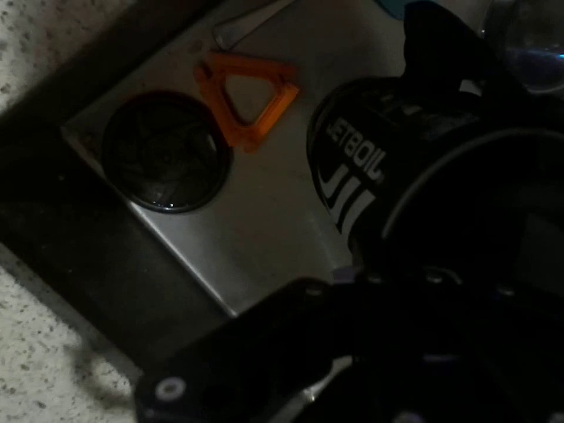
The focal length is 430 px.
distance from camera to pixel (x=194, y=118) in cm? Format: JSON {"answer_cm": 37.4}
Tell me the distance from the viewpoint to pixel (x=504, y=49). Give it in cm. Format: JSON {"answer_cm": 34.2}
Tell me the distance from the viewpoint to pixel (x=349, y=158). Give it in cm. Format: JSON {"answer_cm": 19.1}
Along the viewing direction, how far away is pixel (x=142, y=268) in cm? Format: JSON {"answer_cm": 37.8}
